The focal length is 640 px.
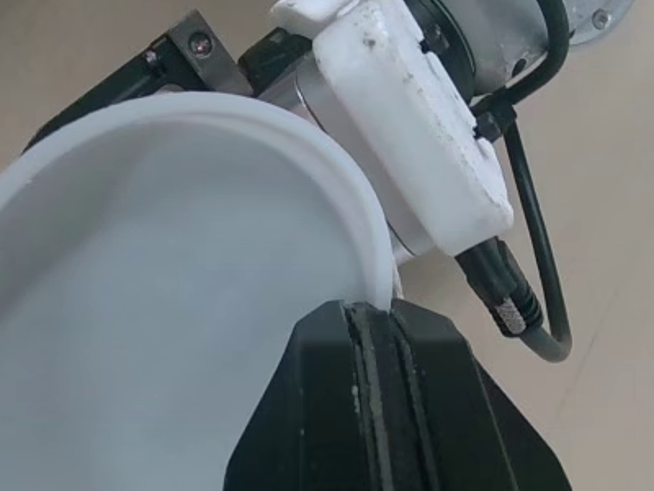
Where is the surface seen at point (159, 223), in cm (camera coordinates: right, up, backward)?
(-2.9, 0.4, -10.8)

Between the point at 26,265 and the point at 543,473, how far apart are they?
0.081 metres

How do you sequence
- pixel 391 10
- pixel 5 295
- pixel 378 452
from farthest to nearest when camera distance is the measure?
pixel 391 10 > pixel 5 295 > pixel 378 452

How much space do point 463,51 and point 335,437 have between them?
0.130 meters

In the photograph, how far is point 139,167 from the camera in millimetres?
102

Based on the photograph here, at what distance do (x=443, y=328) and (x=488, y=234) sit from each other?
0.209ft

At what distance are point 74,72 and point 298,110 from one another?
0.344 feet

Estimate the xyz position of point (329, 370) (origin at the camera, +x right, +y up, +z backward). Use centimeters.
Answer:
(0.0, -1.4, -7.0)

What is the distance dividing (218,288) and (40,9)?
0.141 meters

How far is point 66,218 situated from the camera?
0.330 ft

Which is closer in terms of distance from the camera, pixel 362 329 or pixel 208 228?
pixel 362 329

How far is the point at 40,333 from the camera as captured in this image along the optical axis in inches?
4.07

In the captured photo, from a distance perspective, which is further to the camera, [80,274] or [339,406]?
[80,274]

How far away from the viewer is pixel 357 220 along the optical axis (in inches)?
3.98

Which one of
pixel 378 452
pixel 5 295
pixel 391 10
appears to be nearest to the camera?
pixel 378 452

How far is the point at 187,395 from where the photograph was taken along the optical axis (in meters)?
0.107

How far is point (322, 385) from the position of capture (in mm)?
68

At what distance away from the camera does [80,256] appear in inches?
4.14

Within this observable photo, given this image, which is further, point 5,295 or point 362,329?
point 5,295

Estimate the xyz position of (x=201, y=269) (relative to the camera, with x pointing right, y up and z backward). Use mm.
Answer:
(-22, -4, -110)

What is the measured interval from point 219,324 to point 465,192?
0.187 ft

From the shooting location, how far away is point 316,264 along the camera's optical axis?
0.106 metres

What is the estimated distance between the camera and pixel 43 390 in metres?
0.102
